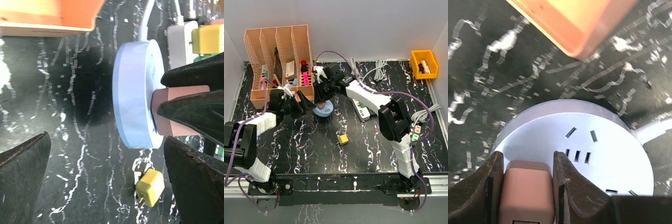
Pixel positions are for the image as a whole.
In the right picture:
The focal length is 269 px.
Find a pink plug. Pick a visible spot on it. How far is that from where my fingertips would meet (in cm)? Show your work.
Where the fingertips would meet: pixel (528, 157), depth ≈ 14.9 cm
Pink plug: pixel (526, 216), depth ≈ 12.0 cm
Ahead = object depth - fingertip depth = 12.0 - 14.9 = -2.9 cm
Right of the fingertips ≈ 0.1 cm
Down from the fingertips ≈ 2.3 cm
Straight-line distance = sqrt(ahead^2 + right^2 + down^2) = sqrt((-2.9)^2 + 0.1^2 + 2.3^2) = 3.7 cm
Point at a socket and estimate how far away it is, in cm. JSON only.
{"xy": [602, 153], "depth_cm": 15.5}
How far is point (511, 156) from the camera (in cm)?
16.1
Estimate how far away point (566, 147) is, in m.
0.16
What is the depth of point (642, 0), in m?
0.20
